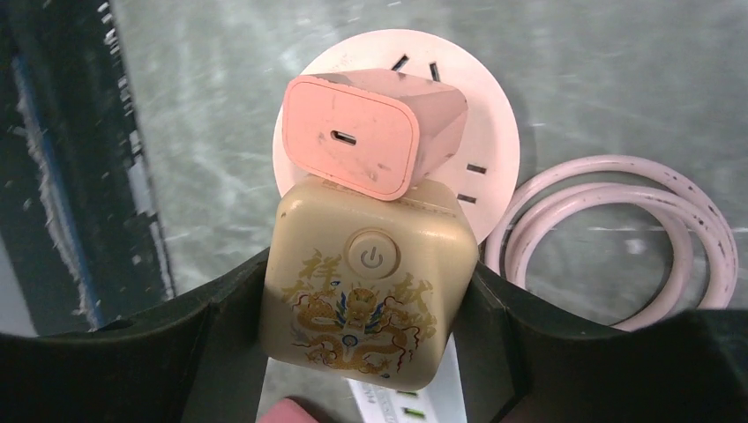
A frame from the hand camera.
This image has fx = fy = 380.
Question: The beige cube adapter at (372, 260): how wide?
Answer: 5.5 cm

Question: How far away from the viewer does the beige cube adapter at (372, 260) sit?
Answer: 10.3 cm

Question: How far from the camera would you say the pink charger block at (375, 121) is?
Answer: 9.5 cm

